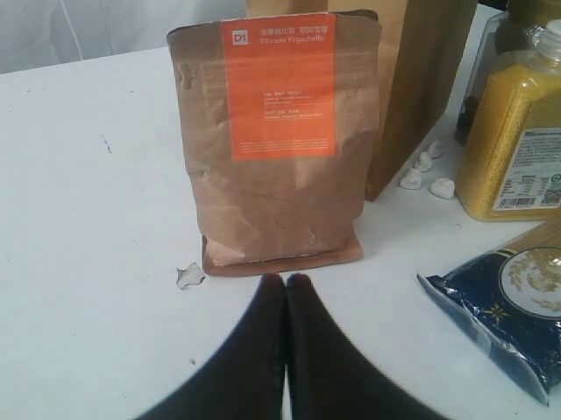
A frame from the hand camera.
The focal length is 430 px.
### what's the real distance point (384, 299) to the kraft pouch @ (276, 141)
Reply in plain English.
In the real scene, point (384, 299) and the kraft pouch @ (276, 141) are separated by 5.4 in, point to point.

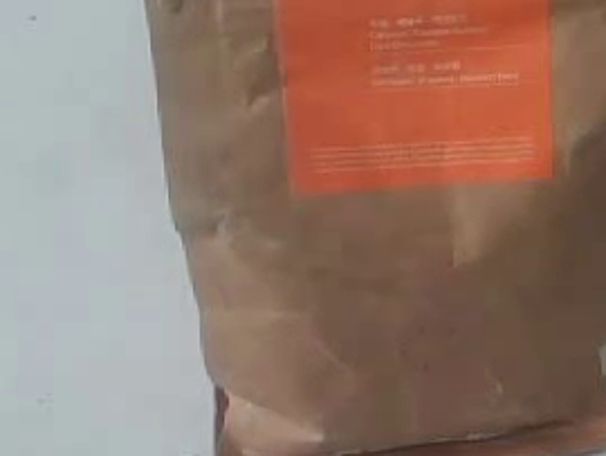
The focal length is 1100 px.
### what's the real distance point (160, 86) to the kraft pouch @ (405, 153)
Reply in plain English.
In the real scene, point (160, 86) and the kraft pouch @ (405, 153) are separated by 2.3 in, point to point.

